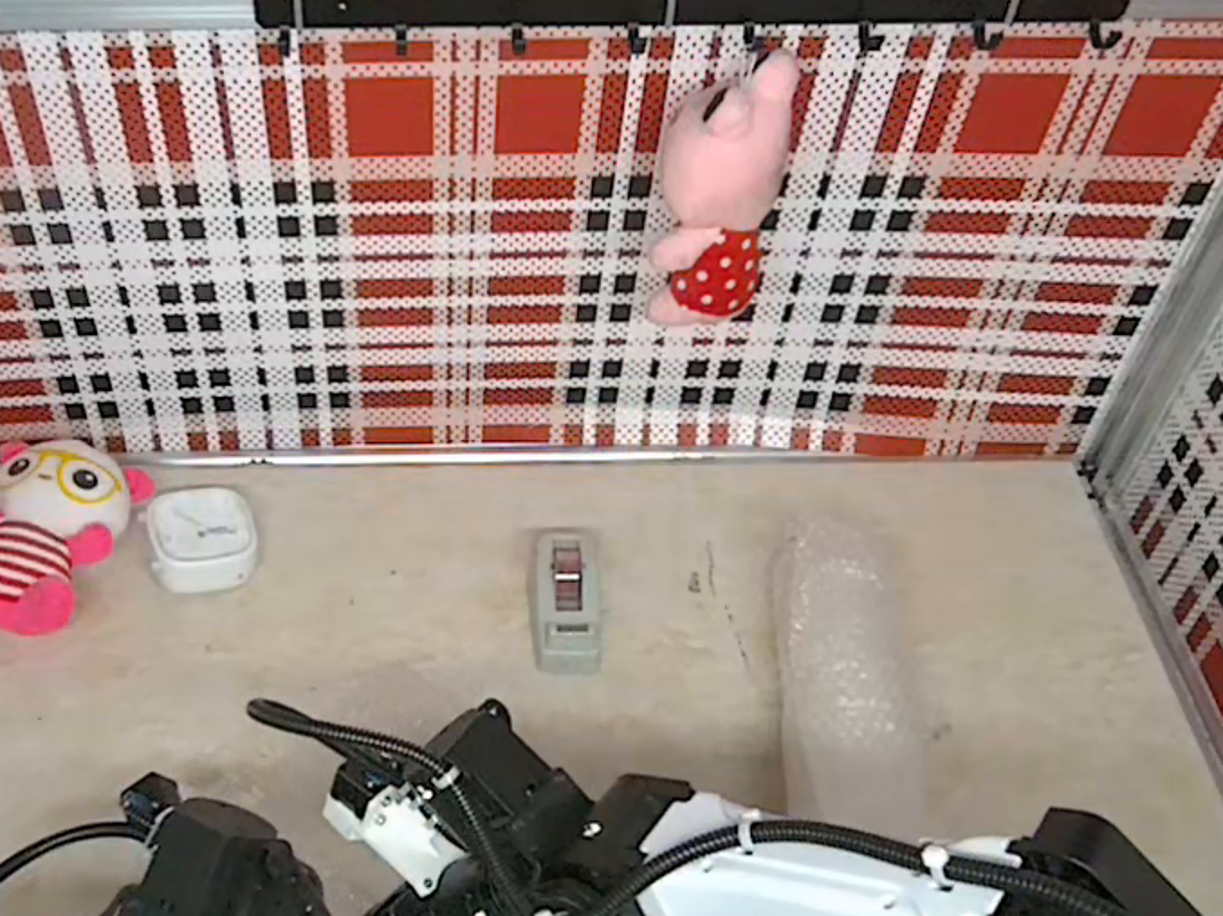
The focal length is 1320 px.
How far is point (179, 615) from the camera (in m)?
1.119
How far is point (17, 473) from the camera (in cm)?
112.7
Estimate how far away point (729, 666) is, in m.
1.095
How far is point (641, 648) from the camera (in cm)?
110.5
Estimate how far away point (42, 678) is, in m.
1.086
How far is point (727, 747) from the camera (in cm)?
104.2
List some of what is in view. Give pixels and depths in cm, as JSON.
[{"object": "white alarm clock", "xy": [202, 538], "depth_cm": 114.2}, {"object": "pink striped plush doll", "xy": [53, 509], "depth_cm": 111.8}]
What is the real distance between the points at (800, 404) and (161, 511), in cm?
60.8
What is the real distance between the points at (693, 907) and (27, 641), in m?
0.676
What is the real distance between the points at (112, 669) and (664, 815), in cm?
58.7
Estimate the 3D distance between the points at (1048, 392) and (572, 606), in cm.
51.3
